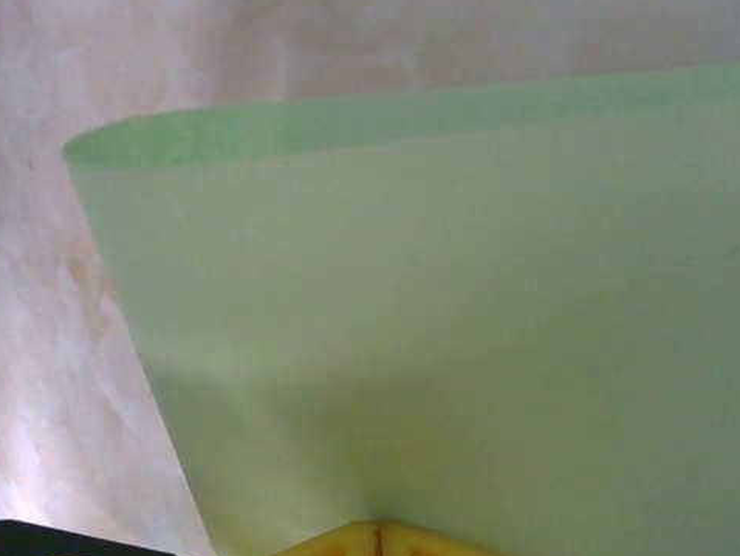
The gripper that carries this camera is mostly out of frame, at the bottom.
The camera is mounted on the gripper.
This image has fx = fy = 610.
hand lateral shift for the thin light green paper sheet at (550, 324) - Right 0.018 m
